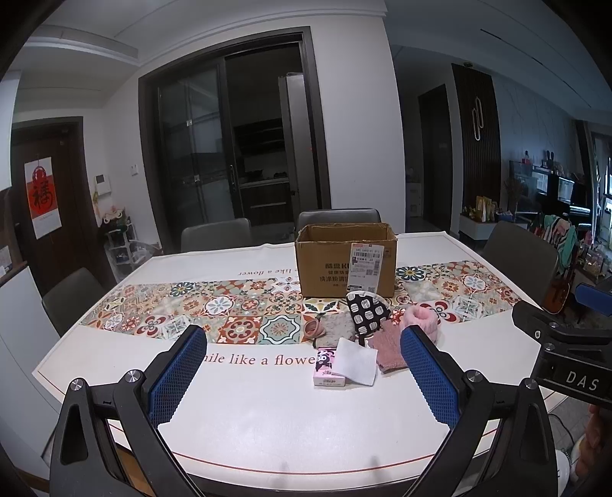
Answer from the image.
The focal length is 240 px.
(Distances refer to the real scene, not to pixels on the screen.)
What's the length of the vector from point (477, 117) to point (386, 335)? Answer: It comes to 285 centimeters.
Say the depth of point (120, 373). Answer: 36 centimeters, roughly.
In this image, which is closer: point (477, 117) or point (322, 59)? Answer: Should be point (322, 59).
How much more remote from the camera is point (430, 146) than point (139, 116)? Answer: It's 147 centimeters farther away.
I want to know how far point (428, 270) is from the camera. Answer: 63 centimeters.
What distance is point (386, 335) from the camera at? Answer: Roughly 39 centimeters from the viewpoint.
